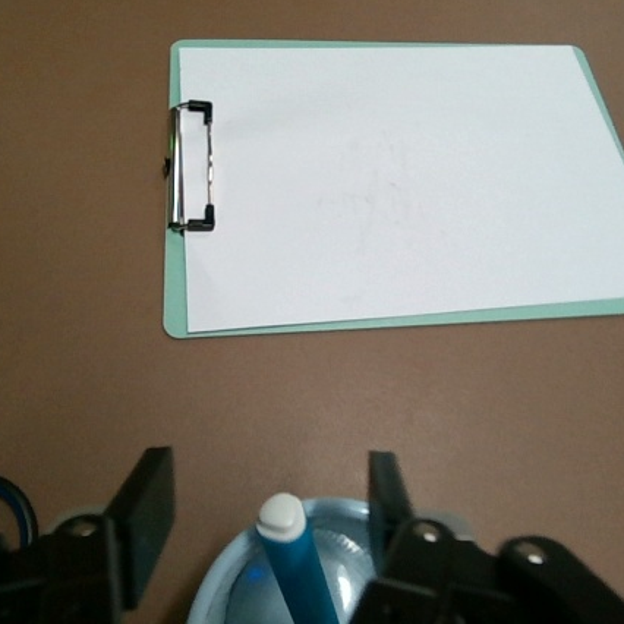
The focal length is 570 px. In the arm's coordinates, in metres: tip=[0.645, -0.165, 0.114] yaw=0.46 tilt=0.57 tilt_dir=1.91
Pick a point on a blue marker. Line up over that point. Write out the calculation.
Blue marker: pixel (283, 528)
Going straight down, the gripper lands at: (274, 481)
Gap right in the picture ≈ 0.003 m
Gap up in the picture ≈ -0.013 m
Picture right, in the arm's axes = (cos(yaw), sin(yaw)) = (cos(0.46), sin(0.46)) = (0.896, 0.444)
Picture up, in the arm's axes = (-sin(yaw), cos(yaw)) = (-0.444, 0.896)
Move = gap right × picture right + gap up × picture up = 0.003 × (0.896, 0.444) + (-0.013) × (-0.444, 0.896) = (0.008, -0.010) m
New position = tip + move = (0.645, -0.165) + (0.008, -0.010) = (0.653, -0.175) m
Distance to move = √(0.008² + (-0.010)²) = 0.013 m
Already lined up (within 0.02 m)? 0.013 < 0.02, so yes
